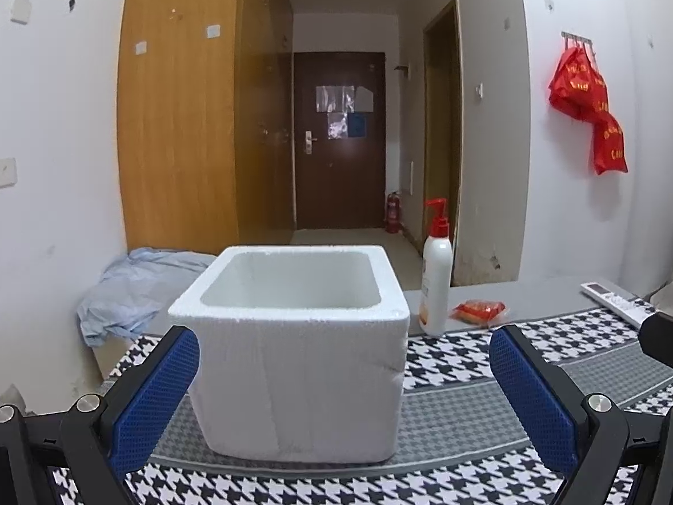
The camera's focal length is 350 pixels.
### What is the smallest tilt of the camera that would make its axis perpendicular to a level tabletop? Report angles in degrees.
72

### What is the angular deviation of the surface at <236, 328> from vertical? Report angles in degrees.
4

